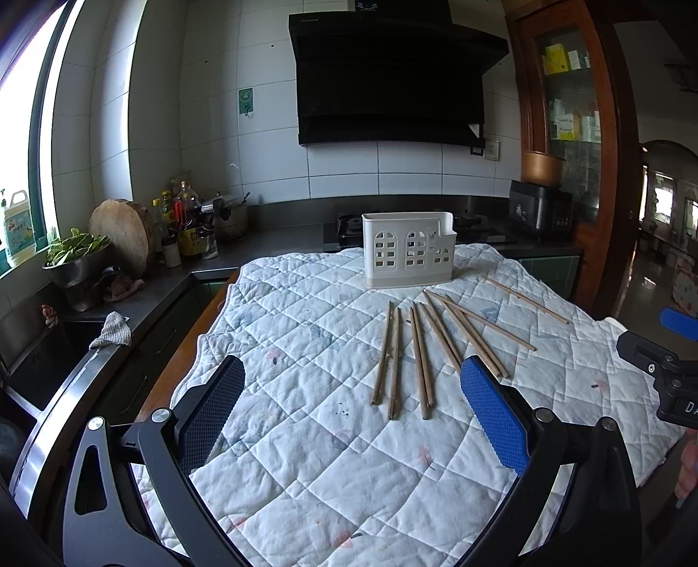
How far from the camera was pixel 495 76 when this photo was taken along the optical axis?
38.90 inches

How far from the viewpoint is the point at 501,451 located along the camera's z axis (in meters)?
0.065

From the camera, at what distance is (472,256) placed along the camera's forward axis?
0.700 metres

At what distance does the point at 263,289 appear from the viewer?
56.0cm

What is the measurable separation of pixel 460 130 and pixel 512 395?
4.417 feet

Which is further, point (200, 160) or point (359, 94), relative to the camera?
point (200, 160)

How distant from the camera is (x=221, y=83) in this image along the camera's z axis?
0.924 meters

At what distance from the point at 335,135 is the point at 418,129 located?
0.382 metres

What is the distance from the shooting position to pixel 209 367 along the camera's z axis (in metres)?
0.338

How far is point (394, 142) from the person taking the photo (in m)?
1.142

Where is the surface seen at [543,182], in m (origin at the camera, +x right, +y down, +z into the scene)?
(0.814, -0.426, 0.872)

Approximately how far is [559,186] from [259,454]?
1.326 m

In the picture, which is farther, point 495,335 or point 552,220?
point 552,220

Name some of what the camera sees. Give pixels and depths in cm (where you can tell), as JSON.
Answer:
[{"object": "sink", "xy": [39, 361]}, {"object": "white slotted utensil holder", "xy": [408, 254], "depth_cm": 52.4}, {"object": "wooden board", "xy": [121, 234]}, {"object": "dark counter", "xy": [262, 249], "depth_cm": 92.7}, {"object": "white quilted cloth", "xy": [305, 436], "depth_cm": 24.2}]

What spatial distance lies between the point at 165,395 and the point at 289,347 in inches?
8.09

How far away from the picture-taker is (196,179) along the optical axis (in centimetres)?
111.4

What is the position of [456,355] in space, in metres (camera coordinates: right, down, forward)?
(0.141, 0.100, 0.338)

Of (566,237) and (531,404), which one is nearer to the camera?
(531,404)
